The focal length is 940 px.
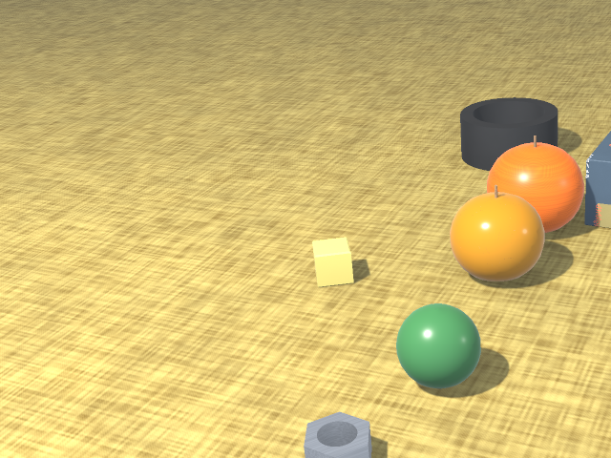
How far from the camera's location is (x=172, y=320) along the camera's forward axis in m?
0.76

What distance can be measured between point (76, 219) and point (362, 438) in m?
0.51

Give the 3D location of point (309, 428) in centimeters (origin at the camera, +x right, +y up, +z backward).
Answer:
(0.3, -12.2, -57.2)

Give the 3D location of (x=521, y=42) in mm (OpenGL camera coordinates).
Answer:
(333, 287, -1432)

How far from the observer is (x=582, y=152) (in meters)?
0.99

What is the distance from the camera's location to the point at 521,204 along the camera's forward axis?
73.2cm

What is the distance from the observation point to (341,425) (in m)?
0.58

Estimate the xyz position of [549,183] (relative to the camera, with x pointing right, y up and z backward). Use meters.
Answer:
(0.205, 0.038, -0.782)

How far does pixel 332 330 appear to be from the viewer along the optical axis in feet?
2.34

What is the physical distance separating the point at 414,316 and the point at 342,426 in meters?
0.09

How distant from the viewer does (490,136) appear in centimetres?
95.7

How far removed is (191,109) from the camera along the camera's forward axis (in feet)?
4.21

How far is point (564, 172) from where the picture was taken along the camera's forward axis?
78.7cm

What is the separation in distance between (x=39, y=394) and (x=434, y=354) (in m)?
0.29

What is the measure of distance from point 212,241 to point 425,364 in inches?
13.14

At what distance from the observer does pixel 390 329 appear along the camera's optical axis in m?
0.71
